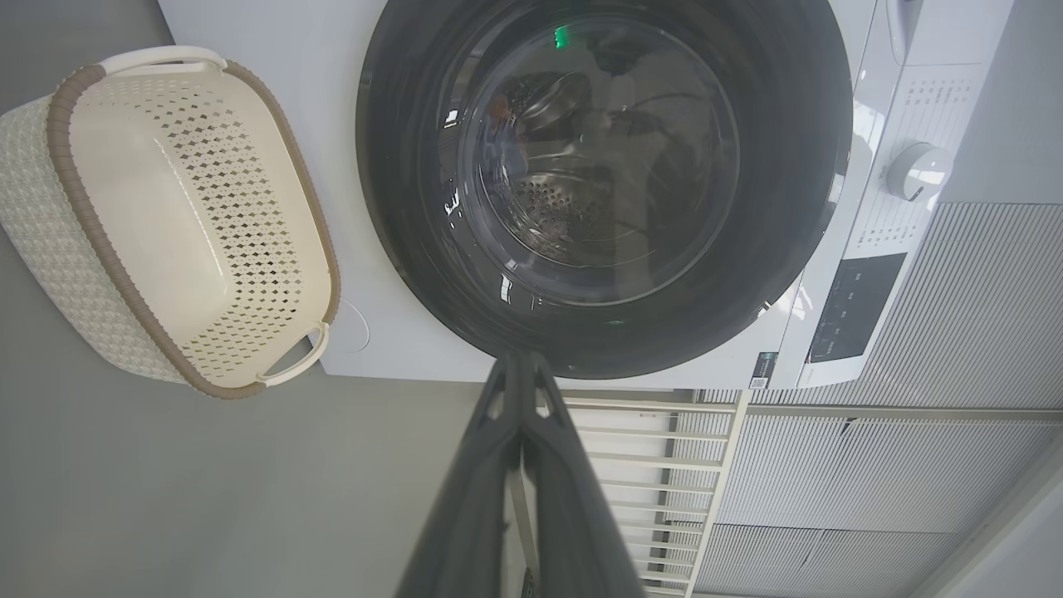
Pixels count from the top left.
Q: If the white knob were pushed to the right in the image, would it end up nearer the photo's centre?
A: No.
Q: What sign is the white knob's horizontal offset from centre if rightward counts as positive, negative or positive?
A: Positive.
